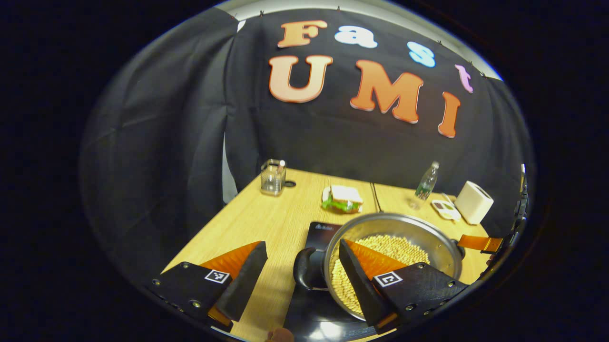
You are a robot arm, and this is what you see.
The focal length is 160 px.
Between the surface at 231,183 and the surface at 251,91, what's closest to the camera? Reply in plain English.
Between the surface at 231,183 and the surface at 251,91, the one more in the foreground is the surface at 251,91.
Between the surface at 253,267 and the surface at 334,120, what's closest to the camera? Reply in plain English.
Between the surface at 253,267 and the surface at 334,120, the one more in the foreground is the surface at 253,267.
Between the surface at 244,226 and the surface at 271,71, what's closest to the camera? Reply in plain English.
Between the surface at 244,226 and the surface at 271,71, the one more in the foreground is the surface at 244,226.
depth of the surface at 313,128
(in centimeters) Roughly is fine. Reply in plain English.
The distance between the lens and the surface at 313,128 is 73 cm.
I'm wondering how far the surface at 231,183 is from the surface at 334,120. (in centimeters) Roughly is fine. Reply in plain English.
From the surface at 334,120 to the surface at 231,183 it is 73 cm.
